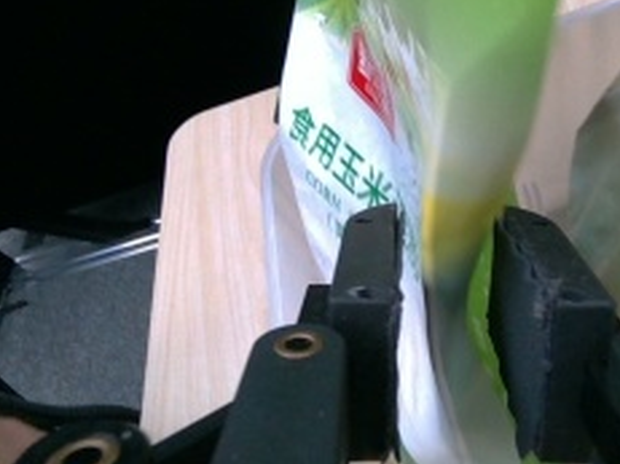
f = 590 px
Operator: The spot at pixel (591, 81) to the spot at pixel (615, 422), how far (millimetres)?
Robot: roughly 171 mm
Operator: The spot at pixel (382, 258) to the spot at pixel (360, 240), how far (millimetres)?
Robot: roughly 7 mm
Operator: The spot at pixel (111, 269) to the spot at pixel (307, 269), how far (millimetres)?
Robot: roughly 1185 mm
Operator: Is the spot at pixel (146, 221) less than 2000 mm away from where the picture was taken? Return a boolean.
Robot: true
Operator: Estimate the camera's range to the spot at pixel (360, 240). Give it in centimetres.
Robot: roughly 9.2 cm
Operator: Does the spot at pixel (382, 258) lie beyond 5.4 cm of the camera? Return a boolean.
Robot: true
